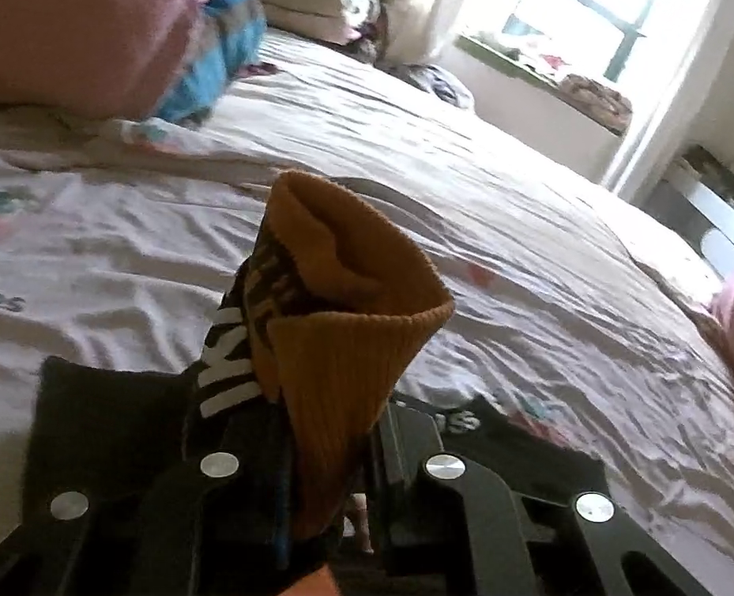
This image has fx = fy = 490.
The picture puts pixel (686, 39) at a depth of 214.4 cm.
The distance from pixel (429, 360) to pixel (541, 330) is 21.5 cm.
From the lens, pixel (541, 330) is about 62.0 cm away.
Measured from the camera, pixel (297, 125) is 83.4 cm away.
